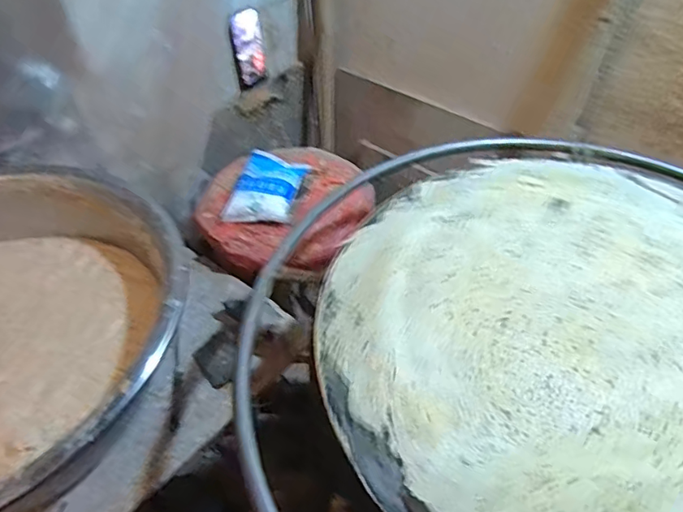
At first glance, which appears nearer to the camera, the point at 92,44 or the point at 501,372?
the point at 501,372

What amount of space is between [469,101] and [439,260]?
63.5 cm

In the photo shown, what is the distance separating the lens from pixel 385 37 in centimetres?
124.1

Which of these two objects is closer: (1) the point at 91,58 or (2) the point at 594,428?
(2) the point at 594,428

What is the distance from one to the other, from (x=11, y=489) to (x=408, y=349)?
0.422 metres

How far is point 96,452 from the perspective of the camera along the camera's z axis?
73.9cm

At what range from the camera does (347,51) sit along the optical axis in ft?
4.246

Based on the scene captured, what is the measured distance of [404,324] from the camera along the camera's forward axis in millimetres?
607

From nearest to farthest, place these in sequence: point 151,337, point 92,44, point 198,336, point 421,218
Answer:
point 151,337 → point 421,218 → point 198,336 → point 92,44

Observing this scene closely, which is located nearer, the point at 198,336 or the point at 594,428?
the point at 594,428

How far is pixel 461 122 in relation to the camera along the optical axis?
1216 millimetres

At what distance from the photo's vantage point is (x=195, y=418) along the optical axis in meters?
0.764

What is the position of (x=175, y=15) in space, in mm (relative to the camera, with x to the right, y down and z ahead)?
(-303, -440, 1000)

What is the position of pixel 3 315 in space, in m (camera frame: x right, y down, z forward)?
(-0.512, 0.091, 0.831)

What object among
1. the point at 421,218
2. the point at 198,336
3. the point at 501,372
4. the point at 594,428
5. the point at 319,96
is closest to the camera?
the point at 594,428

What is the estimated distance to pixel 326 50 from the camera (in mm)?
1300

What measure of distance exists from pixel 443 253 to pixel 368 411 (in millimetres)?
247

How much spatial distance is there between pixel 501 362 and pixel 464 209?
25.1cm

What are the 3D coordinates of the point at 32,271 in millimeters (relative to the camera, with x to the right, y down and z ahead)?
(-499, 26, 883)

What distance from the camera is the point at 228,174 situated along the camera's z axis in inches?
42.52

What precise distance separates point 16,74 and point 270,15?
538 millimetres

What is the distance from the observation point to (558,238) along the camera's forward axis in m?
0.698

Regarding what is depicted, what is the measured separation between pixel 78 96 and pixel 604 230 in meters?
0.911
